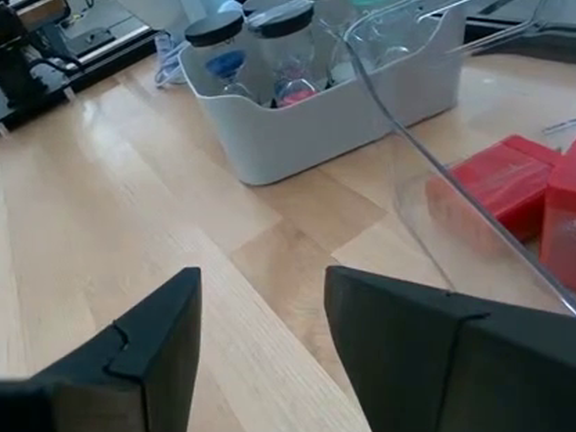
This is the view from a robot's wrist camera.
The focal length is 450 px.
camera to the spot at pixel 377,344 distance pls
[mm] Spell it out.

Eighty-three millimetres

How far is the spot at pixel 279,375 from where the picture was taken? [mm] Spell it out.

Two hundred nineteen millimetres

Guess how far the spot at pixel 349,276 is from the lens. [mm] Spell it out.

Ninety-five millimetres

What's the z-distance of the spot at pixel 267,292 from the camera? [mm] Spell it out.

Two hundred sixty millimetres

